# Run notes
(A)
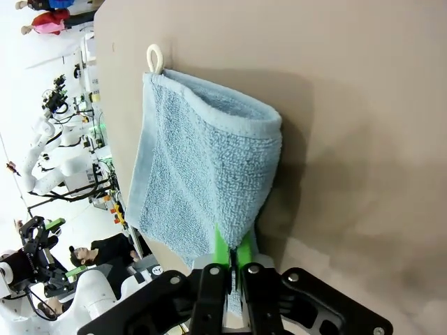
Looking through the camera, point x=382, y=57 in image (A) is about 7.3 cm away.
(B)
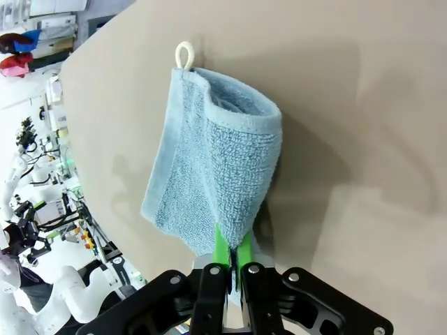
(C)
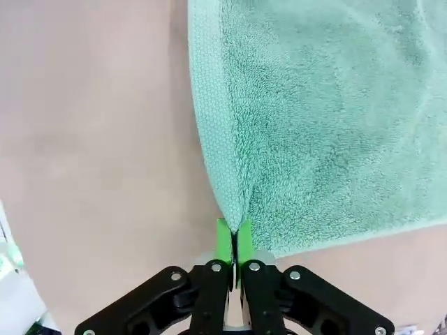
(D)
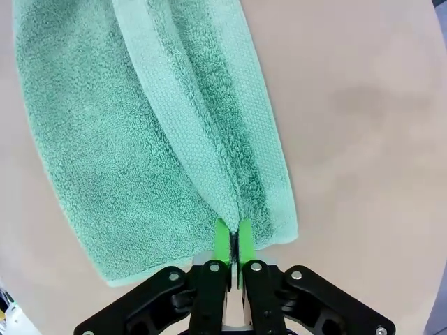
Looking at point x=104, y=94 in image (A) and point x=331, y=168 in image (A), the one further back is point x=104, y=94 in image (A).
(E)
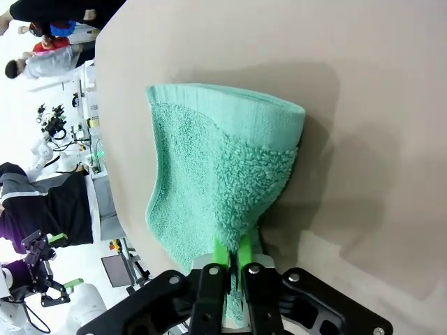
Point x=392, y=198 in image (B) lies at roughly 13.7 cm from the camera.
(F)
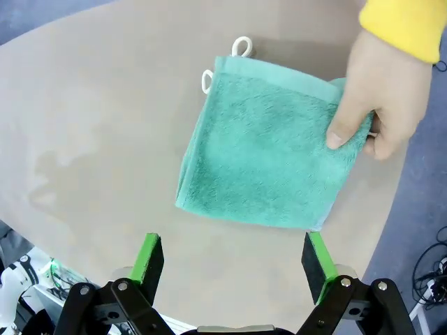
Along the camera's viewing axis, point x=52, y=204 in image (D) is 19.3 cm out.
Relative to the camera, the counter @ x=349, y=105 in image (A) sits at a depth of 9.1 cm.
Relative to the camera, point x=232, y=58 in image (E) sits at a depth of 16.5 cm.
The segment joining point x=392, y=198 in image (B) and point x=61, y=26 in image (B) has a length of 469.5 cm.
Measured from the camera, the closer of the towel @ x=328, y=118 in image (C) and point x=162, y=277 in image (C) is point x=162, y=277 in image (C).
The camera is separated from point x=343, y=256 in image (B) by 17.6 cm.
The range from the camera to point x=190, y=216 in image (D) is 16.7 cm.
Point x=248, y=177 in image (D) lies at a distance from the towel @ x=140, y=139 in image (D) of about 7.2 cm.
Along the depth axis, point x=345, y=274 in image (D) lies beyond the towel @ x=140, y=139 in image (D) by 3.5 cm.
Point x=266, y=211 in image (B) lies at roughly 22.3 cm from the camera.
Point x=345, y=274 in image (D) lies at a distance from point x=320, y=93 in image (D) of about 15.0 cm.
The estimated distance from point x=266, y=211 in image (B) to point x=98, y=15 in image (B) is 343.8 cm.
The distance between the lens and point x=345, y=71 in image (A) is 8.8 cm.
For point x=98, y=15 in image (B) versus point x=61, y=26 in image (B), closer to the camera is point x=98, y=15 in image (B).
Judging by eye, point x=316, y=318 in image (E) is 8.3 cm from the camera.
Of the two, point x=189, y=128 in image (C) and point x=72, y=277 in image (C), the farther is point x=72, y=277 in image (C).
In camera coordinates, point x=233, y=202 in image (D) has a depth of 15.1 cm.
